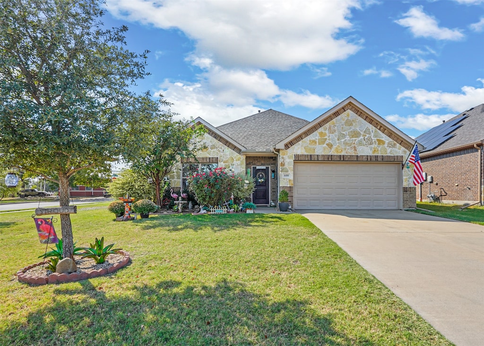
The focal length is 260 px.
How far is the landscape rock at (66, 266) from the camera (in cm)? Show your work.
Edge pixels: (55, 268), (77, 268)
Physical size ≈ 34.7 cm
Apparent size = 77 − 55 = 22 px
Depth = focal length × physical size ÷ apparent size = 260 × 34.7 ÷ 22 = 410.1 cm
